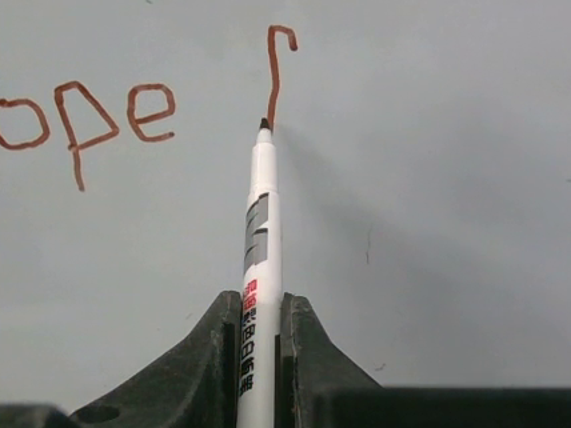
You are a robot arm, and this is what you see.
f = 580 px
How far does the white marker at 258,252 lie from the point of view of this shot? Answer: 150 mm
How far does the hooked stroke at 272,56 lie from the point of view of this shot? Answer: 197 mm
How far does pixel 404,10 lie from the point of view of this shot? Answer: 191 mm
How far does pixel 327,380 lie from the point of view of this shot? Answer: 89 mm
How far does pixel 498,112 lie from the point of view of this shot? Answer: 218 mm
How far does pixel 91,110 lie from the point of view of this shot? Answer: 203 mm
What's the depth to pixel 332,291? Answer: 270 mm
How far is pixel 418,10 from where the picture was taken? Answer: 192 mm
